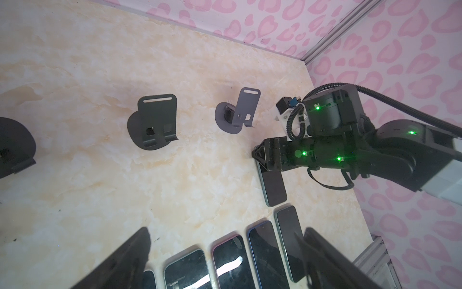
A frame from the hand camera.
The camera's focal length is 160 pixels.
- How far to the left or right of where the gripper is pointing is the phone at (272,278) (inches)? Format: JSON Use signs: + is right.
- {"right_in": 4.0}
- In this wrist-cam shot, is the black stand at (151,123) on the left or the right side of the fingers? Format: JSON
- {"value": "left"}
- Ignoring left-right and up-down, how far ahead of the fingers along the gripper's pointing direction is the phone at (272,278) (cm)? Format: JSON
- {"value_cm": 12.3}
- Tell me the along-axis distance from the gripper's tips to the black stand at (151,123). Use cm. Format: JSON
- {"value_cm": 18.4}
